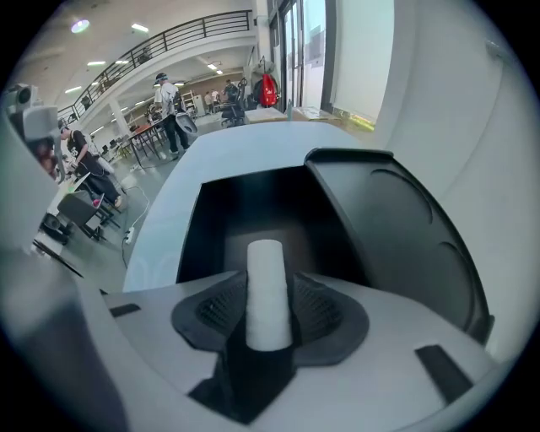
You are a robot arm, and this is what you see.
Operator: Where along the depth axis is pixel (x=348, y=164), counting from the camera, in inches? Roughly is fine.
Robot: 5
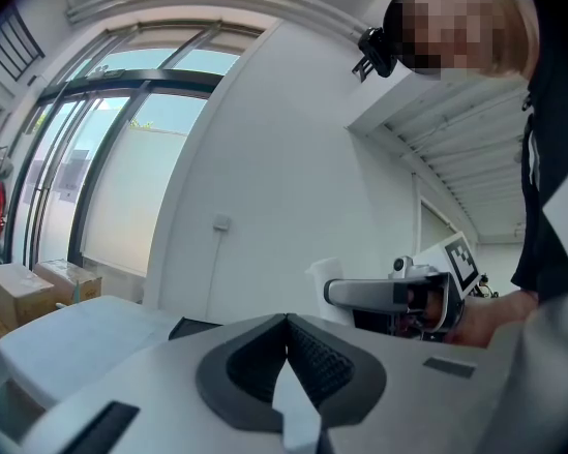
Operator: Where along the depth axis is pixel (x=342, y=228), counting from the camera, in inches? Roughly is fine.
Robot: 46
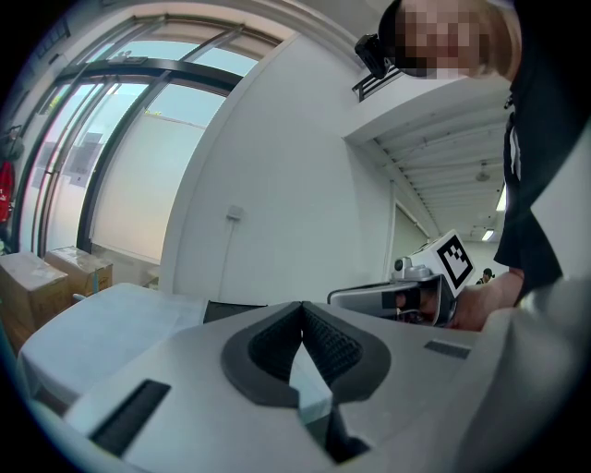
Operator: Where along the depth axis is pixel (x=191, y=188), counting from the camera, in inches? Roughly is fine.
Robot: 28
